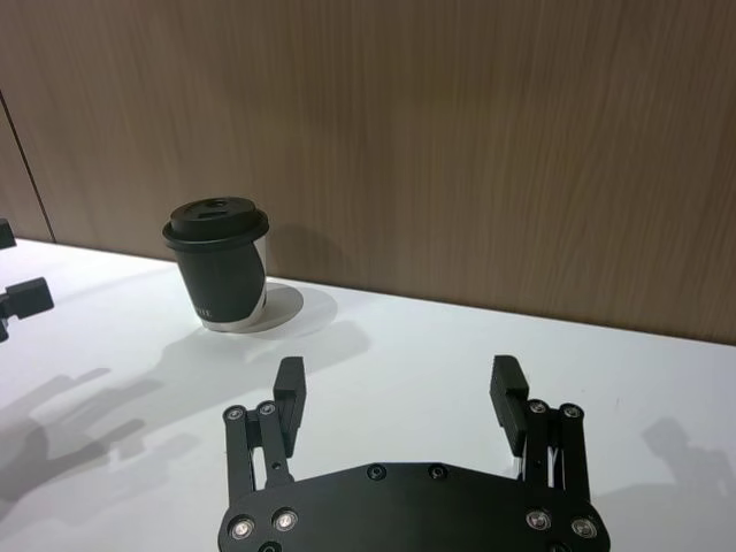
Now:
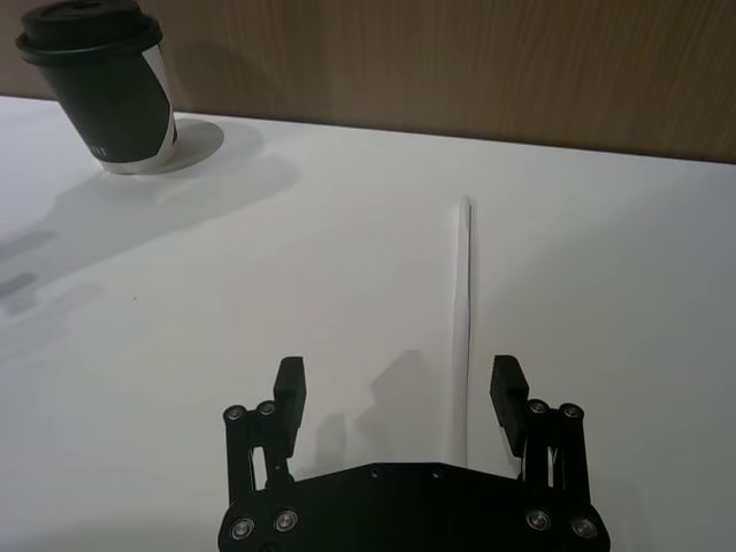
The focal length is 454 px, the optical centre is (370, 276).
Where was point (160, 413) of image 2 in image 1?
out of view
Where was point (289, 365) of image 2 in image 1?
on the gripper
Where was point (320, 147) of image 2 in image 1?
[386, 315]
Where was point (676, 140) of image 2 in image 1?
[717, 328]
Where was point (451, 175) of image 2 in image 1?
[504, 348]
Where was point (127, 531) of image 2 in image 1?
out of view
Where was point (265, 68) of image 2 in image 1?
[344, 248]
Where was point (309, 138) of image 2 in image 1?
[377, 306]
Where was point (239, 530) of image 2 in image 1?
on the gripper
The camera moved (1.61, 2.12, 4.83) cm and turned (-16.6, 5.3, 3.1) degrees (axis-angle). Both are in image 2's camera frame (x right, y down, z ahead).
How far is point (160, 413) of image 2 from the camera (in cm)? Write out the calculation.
Same point in image 1: out of view, so can't triangulate
Estimated depth ≈ 21.5 cm
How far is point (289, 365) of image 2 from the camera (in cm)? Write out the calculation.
Same point in image 1: it moves with the camera, so can't triangulate
Estimated depth ≈ 16.7 cm
